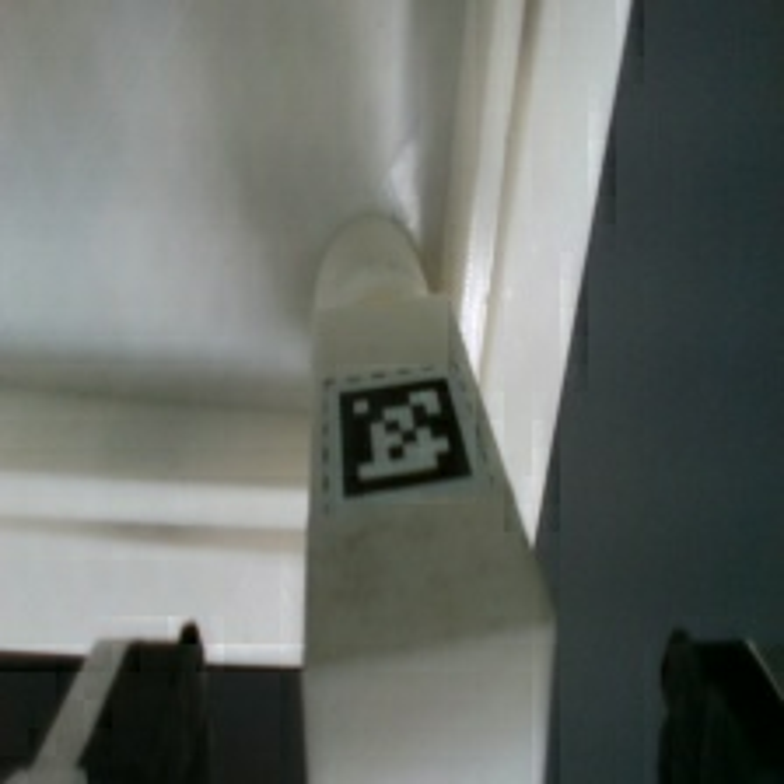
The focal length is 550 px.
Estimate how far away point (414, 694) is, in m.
0.069
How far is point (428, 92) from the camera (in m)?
0.150
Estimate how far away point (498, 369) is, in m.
0.141
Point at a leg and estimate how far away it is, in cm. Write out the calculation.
Location: (428, 526)
Opposite edges: (309, 500), (512, 500)
Size in pixels = 512 − 309 = 203 px
Actual size ≈ 3.1 cm
Distance from the camera = focal length × actual size ÷ size in pixels = 550 × 3.1 ÷ 203 = 8.4 cm
